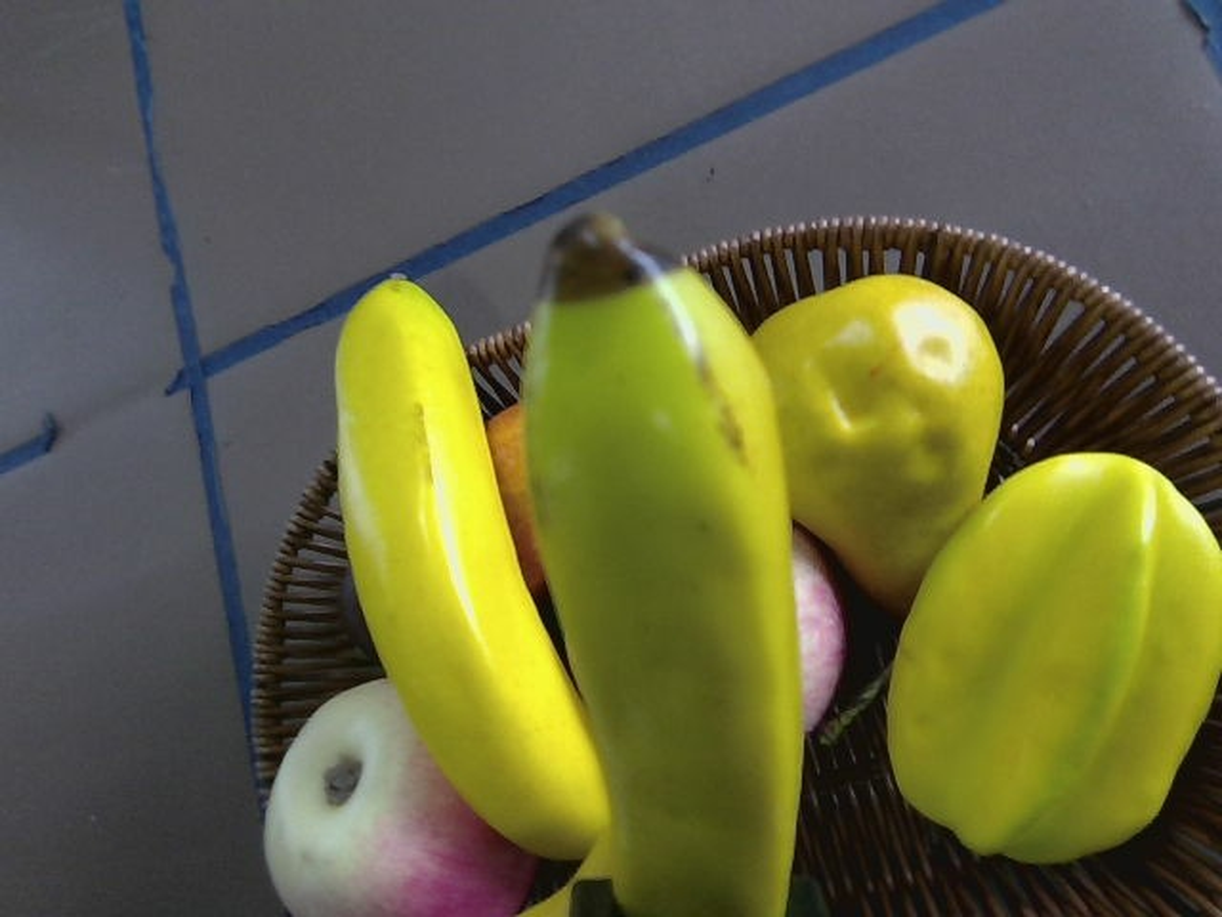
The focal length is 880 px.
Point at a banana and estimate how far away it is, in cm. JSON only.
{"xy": [472, 663], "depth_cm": 20.6}
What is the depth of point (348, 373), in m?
0.25
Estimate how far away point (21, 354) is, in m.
0.43
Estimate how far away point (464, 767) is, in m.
0.21
